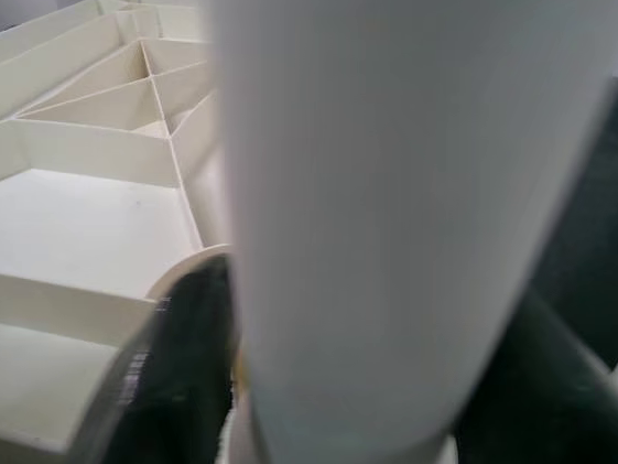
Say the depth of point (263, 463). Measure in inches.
It's roughly 2.8 inches from the lens.
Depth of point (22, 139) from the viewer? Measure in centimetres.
The camera is 30.3 centimetres from point (22, 139).
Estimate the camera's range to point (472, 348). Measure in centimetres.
It's 5.8 centimetres away.
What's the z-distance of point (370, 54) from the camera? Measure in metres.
Looks like 0.044 metres.
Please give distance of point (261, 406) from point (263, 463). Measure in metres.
Straight line: 0.012 metres.
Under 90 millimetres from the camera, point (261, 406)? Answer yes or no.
yes
